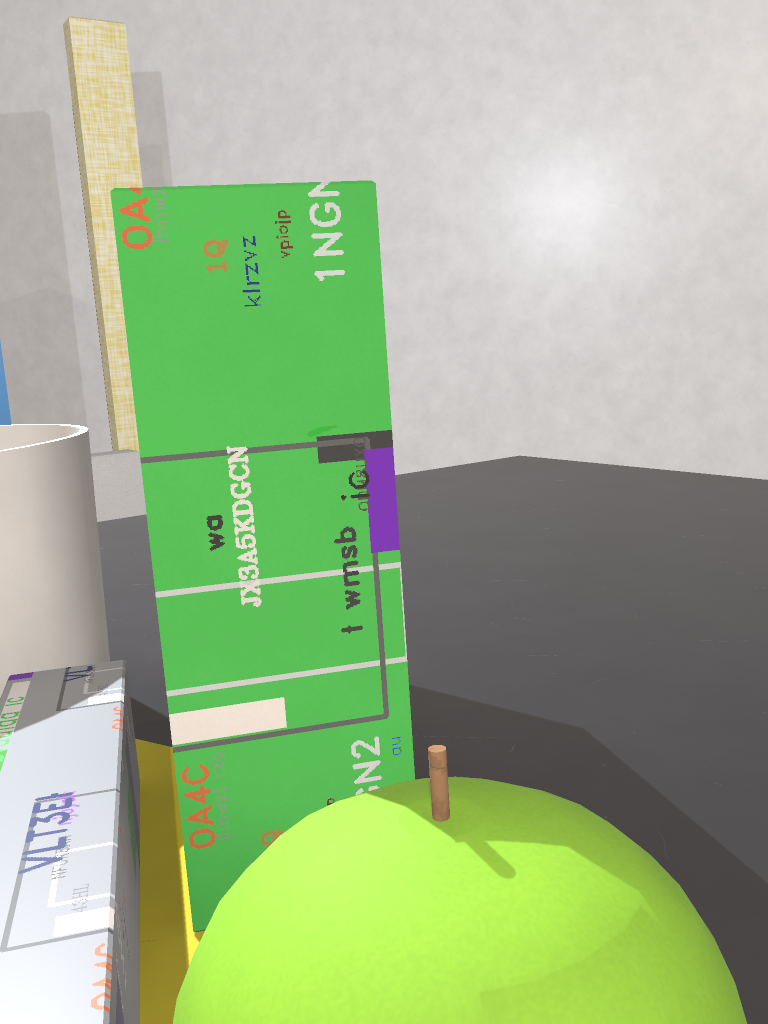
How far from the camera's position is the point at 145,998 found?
0.221 meters

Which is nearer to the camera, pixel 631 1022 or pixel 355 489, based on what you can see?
pixel 631 1022

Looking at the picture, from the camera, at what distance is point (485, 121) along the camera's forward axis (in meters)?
2.660

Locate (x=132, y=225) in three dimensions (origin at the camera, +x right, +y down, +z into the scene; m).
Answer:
(-0.055, -0.063, 0.214)

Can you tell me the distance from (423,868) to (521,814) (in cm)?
1.9

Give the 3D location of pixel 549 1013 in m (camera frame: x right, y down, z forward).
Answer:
(0.019, 0.057, 0.111)

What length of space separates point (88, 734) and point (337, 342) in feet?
0.411

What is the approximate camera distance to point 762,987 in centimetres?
21.2

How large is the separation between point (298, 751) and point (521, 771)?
10.8 centimetres

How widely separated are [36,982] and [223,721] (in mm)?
84

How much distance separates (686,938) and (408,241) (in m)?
2.784

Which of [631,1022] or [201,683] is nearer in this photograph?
[631,1022]

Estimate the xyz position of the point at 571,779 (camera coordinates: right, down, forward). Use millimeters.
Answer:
(61, 86, 315)

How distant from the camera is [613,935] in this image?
12.0 centimetres

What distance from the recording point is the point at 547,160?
8.630 feet

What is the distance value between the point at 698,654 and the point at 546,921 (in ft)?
1.069

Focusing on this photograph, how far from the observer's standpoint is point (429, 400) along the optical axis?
9.363 feet

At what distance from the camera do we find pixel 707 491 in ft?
2.668

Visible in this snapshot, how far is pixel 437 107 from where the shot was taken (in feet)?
8.828

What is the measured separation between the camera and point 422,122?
8.893ft
